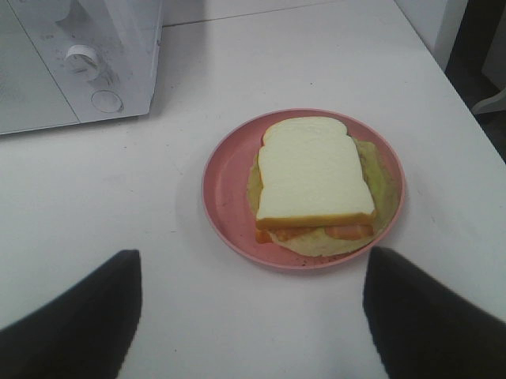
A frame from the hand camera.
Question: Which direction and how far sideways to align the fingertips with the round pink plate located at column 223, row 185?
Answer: 2.7 centimetres to the left

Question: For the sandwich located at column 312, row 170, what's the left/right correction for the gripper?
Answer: 6.5 centimetres to the right

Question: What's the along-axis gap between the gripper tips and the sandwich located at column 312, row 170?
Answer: 26.6 centimetres

